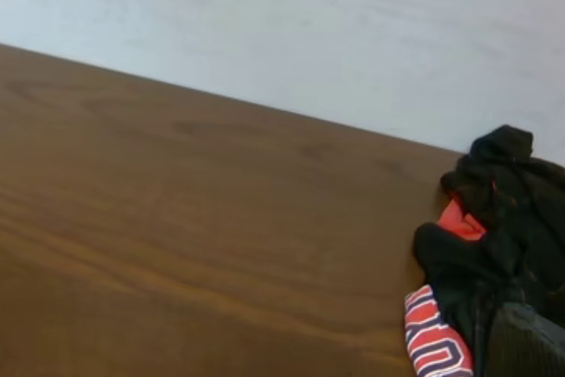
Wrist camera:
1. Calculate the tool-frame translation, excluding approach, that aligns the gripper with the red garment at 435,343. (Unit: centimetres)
12 centimetres to the right, then 17 centimetres down.
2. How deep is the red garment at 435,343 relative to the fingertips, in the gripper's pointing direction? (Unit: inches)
7 inches.
